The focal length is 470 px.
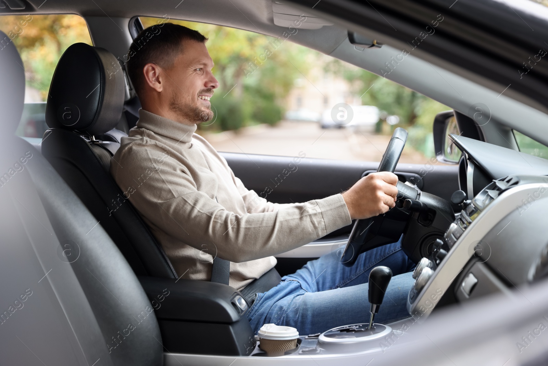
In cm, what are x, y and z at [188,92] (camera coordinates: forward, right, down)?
(160, -29, -31)

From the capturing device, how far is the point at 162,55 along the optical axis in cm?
159

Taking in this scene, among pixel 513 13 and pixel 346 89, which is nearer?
pixel 513 13

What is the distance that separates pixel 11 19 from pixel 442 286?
6.50ft

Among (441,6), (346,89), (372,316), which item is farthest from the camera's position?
(346,89)

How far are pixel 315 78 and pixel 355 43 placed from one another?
2342cm

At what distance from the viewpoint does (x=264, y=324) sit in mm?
1368

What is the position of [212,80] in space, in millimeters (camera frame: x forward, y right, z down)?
(1657, -216, -359)

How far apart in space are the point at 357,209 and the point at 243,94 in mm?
15889

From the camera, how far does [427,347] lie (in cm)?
45

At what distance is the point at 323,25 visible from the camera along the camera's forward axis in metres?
1.55

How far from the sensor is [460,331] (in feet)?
1.48

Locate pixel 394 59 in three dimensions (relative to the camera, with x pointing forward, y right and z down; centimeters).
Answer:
(157, 40, -41)

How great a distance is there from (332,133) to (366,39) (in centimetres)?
1760

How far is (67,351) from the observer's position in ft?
3.40

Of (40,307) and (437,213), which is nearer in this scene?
(40,307)

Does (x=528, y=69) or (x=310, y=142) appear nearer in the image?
(x=528, y=69)

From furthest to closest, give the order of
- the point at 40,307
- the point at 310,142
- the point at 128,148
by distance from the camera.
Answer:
1. the point at 310,142
2. the point at 128,148
3. the point at 40,307

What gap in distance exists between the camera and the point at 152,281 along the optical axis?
1275mm

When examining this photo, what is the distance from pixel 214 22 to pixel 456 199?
4.37 feet

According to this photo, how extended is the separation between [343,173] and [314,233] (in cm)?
107

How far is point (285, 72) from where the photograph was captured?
20672 millimetres

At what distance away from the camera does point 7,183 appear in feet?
3.30
